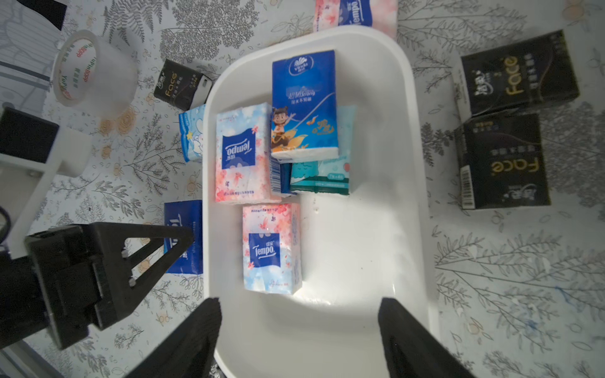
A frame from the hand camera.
The distance separating the surface at (139, 230) and the surface at (458, 344) is roughly 27 cm.
The range from the camera to the surface at (539, 68) is 15 cm.
From the lens, the surface at (528, 350) is about 16 cm away.
A string stretched from the surface at (528, 350) to the surface at (489, 162) would measure 13 cm.
